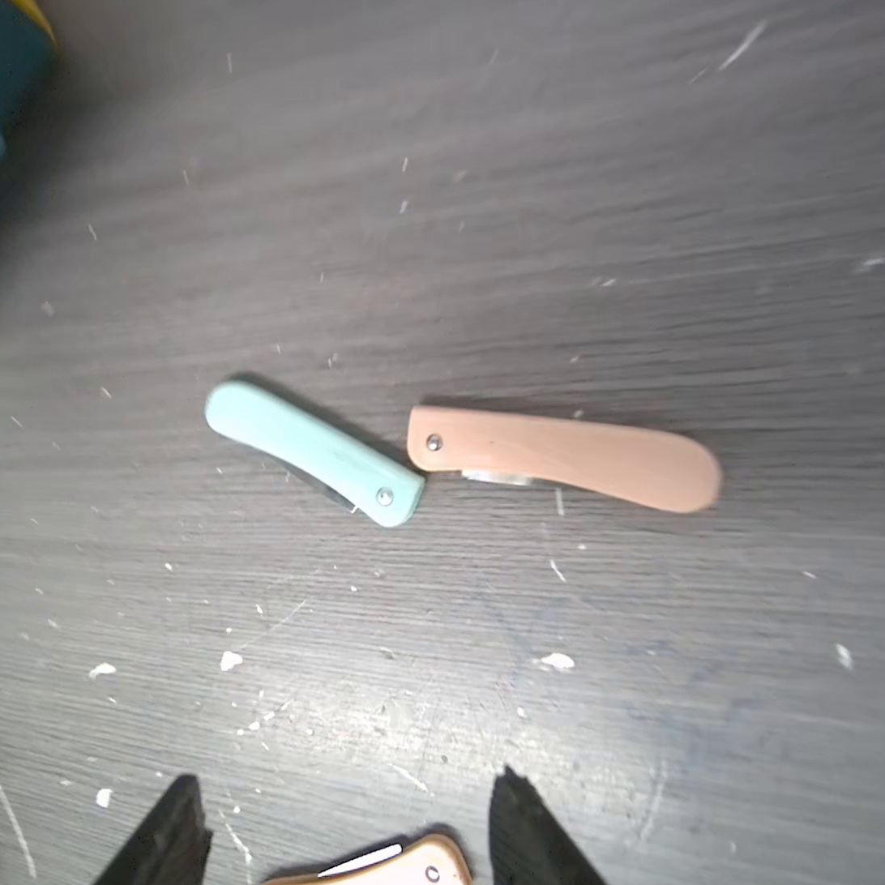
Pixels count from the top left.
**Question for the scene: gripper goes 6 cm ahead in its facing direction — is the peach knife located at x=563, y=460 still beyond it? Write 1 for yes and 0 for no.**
1

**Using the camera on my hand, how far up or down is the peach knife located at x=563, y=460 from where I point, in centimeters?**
A correction of 1.6 cm up.

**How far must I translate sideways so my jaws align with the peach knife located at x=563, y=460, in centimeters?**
Looks like 6.5 cm to the right.

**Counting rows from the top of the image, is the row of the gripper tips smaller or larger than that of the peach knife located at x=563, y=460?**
The row number is larger for the gripper tips.

